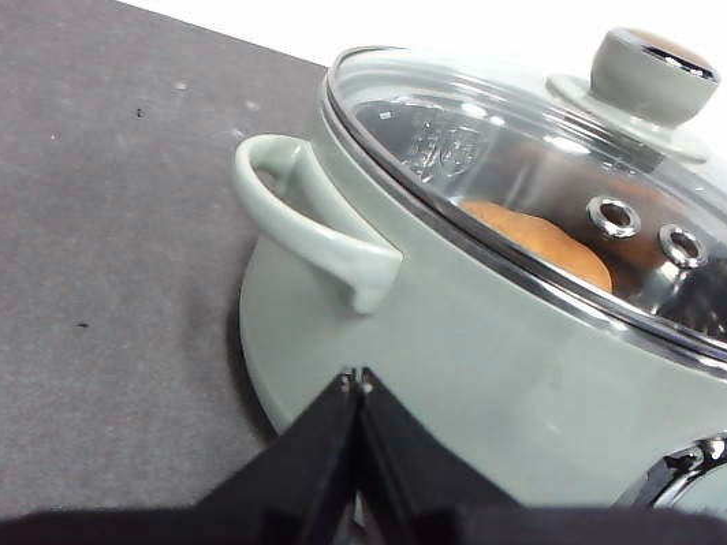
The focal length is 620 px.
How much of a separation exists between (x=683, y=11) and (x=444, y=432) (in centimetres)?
79.2

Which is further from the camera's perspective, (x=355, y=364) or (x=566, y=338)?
(x=355, y=364)

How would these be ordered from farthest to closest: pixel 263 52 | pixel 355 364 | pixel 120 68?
pixel 263 52 > pixel 120 68 > pixel 355 364

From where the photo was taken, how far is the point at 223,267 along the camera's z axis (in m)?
0.348

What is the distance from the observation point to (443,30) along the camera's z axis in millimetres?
756

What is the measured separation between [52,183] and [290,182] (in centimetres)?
20.4

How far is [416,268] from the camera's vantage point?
0.182 m

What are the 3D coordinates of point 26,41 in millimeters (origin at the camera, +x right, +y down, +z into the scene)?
(-273, -187, 499)

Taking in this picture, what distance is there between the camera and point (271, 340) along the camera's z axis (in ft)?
0.787

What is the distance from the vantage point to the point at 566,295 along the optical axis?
16.4 cm

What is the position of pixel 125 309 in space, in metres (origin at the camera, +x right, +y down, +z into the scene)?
(-0.113, 0.017, 0.293)

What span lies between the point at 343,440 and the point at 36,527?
54 mm

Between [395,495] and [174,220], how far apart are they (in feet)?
1.028

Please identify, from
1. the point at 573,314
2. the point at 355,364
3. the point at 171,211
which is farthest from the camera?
the point at 171,211

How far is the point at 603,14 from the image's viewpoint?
769 mm

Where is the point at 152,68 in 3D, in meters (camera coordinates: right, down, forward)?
(-0.187, -0.180, 0.546)

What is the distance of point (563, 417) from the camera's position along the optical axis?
0.177 metres

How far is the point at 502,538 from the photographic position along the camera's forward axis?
54 mm

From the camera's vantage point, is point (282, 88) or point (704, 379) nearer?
point (704, 379)

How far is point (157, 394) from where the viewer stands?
0.853ft

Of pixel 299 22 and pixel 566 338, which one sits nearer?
pixel 566 338

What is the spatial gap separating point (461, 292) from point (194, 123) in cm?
37.1

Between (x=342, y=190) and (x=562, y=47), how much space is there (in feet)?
2.278
